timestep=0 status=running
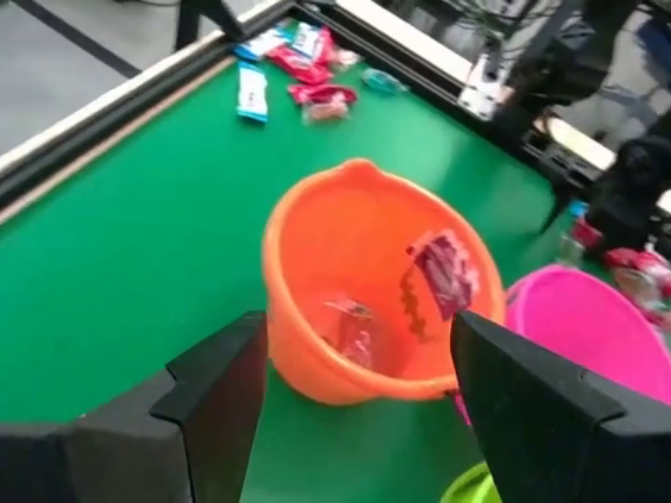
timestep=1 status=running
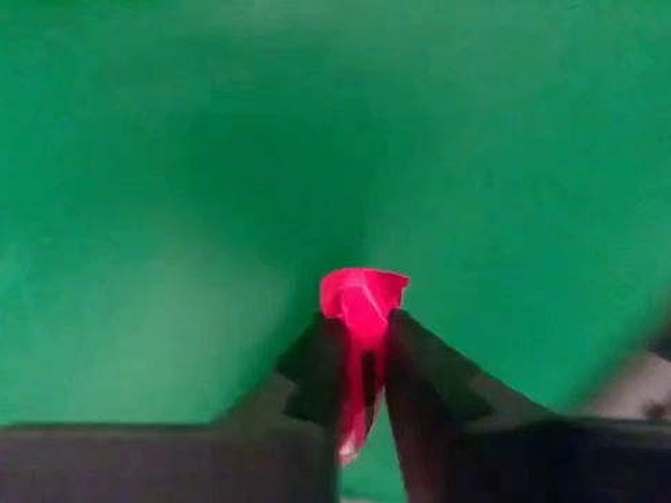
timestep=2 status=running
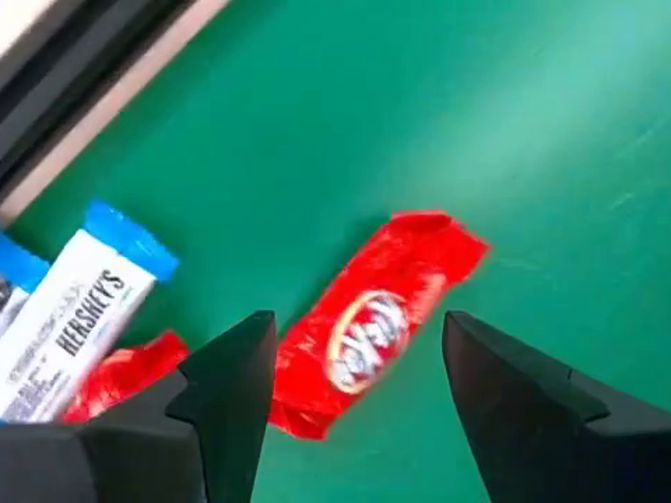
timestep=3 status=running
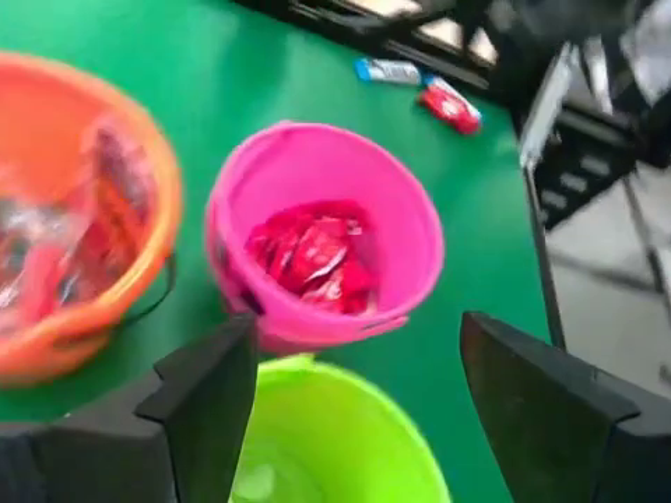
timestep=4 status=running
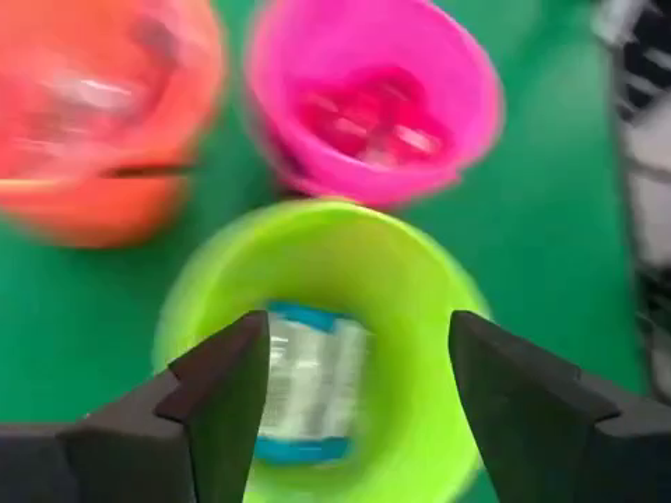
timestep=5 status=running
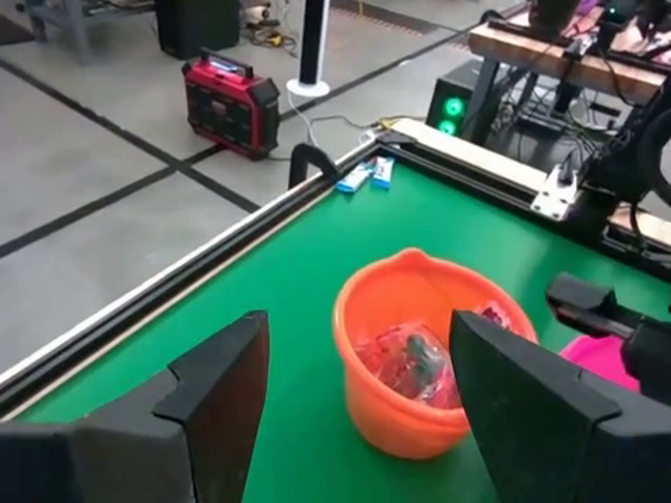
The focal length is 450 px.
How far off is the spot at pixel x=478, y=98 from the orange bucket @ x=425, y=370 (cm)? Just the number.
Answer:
164.8
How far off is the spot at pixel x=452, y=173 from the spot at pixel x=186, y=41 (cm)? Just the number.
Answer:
313.7
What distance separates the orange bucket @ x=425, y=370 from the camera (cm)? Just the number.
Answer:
39.7
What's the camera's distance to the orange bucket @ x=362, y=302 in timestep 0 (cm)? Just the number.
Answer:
40.6
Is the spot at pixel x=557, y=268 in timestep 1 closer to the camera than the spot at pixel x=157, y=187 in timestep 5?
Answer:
Yes
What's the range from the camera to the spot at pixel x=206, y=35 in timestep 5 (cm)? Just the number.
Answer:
338.9
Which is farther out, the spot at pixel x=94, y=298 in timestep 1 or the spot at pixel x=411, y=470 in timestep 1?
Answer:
spot at pixel x=94, y=298 in timestep 1
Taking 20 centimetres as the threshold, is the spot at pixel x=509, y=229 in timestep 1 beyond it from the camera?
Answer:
No
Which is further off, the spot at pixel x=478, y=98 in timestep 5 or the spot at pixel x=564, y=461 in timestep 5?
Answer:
spot at pixel x=478, y=98 in timestep 5
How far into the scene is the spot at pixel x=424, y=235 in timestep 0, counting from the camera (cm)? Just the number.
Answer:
35.9
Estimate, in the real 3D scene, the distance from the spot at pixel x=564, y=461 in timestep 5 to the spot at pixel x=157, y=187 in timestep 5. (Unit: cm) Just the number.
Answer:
228.6
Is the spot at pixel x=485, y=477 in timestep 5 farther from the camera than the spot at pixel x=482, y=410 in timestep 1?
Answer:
Yes
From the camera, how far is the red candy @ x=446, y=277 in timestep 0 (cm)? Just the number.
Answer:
35.2
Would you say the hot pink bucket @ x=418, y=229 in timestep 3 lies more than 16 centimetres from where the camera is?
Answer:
Yes
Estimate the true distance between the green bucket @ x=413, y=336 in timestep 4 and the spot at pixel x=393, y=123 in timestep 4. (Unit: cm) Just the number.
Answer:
14.5
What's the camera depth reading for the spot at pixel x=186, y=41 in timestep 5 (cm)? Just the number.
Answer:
328.9
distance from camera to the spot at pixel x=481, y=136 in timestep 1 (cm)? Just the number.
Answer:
12.7
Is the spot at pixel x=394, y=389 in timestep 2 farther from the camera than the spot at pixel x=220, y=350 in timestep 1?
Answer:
Yes
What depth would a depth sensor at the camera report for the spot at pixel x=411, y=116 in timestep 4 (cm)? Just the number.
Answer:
31.4
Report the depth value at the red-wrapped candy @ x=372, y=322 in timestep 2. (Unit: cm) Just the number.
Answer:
14.2
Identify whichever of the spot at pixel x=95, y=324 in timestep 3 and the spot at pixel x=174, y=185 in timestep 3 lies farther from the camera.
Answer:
spot at pixel x=174, y=185 in timestep 3
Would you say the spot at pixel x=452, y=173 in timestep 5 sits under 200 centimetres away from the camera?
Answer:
Yes
